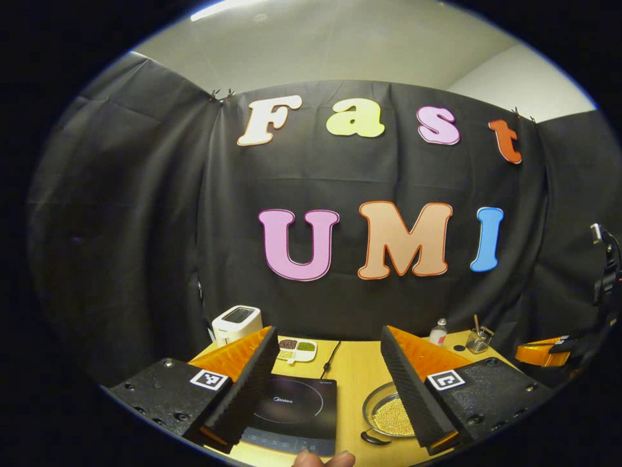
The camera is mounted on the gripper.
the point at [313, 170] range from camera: 70.5 cm.
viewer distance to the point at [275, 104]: 76.5 cm.
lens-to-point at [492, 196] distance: 53.9 cm.
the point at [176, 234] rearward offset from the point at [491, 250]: 20.1 cm.
